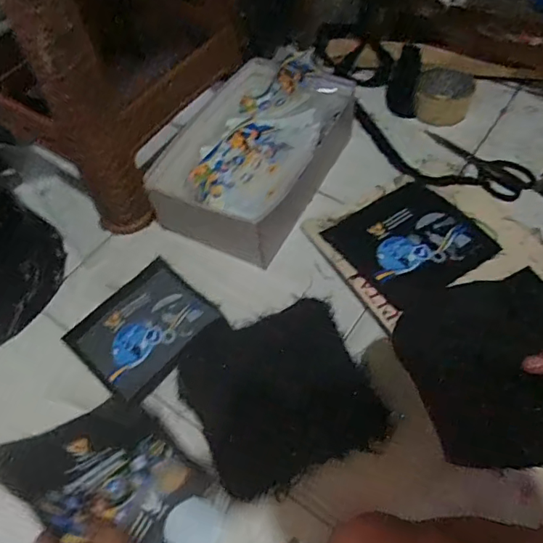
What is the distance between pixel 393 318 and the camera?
63.5 centimetres

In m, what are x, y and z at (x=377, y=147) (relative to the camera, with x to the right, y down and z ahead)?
(0.169, -0.199, 0.824)

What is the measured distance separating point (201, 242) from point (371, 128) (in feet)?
1.121

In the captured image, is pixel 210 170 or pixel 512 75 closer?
pixel 210 170

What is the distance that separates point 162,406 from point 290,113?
1.517ft

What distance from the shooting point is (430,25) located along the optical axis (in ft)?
2.921

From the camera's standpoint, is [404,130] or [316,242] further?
[404,130]

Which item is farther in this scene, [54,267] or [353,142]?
[353,142]

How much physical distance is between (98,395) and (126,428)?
2.30 inches

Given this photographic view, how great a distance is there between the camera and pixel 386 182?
0.778 m

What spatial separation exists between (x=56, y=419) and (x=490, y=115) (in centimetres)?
75.8

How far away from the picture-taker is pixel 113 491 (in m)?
0.549

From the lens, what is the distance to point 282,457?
0.579 meters

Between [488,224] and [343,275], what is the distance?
0.211m

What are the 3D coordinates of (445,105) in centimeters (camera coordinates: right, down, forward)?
(27.8, -26.5, 82.1)

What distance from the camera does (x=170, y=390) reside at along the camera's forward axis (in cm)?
62.3

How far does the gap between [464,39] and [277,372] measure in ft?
2.194

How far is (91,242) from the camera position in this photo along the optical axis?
763 millimetres

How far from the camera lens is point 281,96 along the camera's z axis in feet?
2.619

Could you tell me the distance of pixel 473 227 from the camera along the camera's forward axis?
69.3cm

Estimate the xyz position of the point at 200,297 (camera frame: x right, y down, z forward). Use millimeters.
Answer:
(-96, 35, 700)
